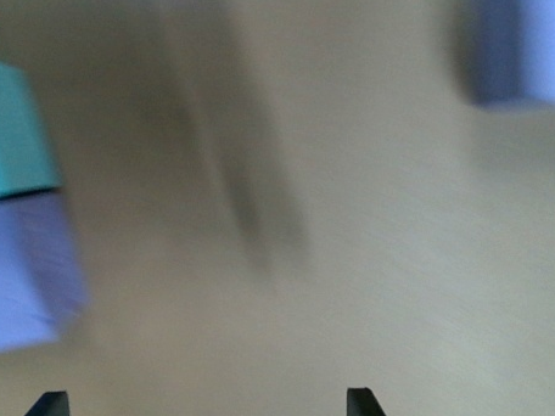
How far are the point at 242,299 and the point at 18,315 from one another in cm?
11.0

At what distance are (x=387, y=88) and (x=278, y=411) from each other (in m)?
0.18

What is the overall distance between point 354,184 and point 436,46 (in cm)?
7.4

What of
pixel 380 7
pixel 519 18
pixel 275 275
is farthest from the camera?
pixel 275 275

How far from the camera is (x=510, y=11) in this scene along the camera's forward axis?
7.54 inches

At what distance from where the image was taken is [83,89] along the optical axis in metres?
0.23

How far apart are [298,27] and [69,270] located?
0.566ft

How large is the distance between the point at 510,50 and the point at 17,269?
0.22 metres

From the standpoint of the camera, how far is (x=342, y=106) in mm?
235

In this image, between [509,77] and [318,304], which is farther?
[318,304]

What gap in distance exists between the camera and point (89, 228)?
0.25 m

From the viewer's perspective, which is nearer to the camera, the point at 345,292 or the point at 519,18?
the point at 519,18

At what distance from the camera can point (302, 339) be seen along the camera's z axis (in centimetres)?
25.4

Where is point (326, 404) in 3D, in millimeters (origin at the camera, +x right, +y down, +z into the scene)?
(27, 109, 259)

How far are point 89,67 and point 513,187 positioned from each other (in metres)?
0.22

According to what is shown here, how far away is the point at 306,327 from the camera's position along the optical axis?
253mm

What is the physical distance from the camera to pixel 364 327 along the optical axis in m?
0.25

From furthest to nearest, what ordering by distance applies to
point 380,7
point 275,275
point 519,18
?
point 275,275, point 380,7, point 519,18

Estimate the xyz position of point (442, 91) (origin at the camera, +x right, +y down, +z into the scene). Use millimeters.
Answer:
(78, -55, 233)

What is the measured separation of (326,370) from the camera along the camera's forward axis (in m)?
0.26

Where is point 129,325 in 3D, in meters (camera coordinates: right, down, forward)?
(-0.082, 0.065, 0.255)

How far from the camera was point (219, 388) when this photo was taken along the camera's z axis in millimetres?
259

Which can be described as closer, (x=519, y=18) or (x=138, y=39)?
(x=519, y=18)
